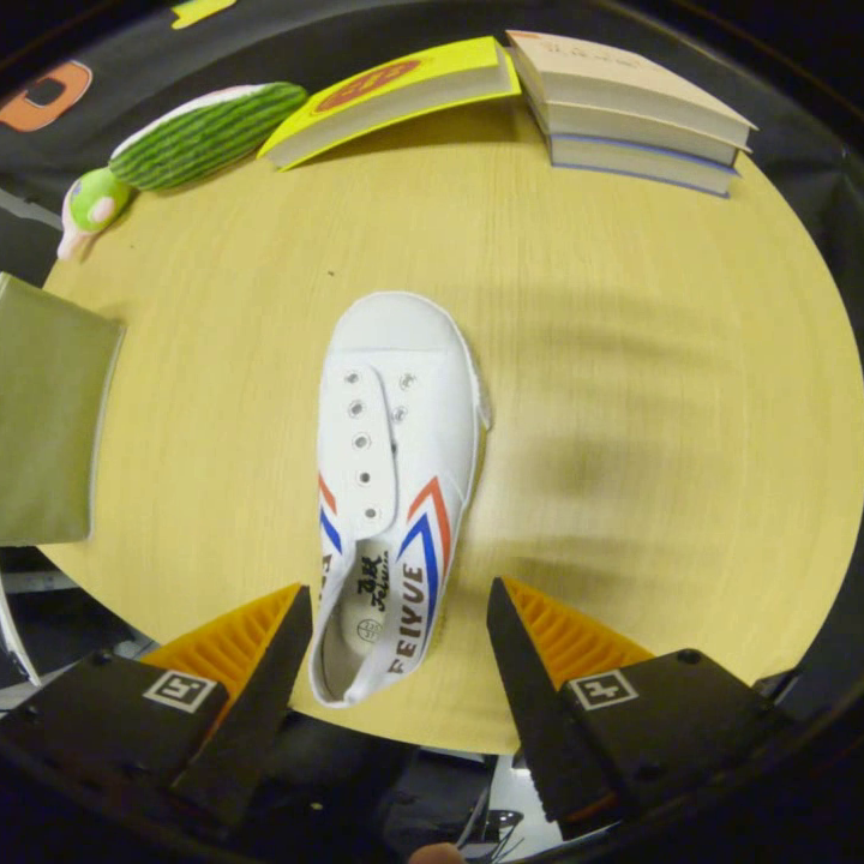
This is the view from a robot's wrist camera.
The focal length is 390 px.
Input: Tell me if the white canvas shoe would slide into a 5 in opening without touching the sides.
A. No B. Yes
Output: B
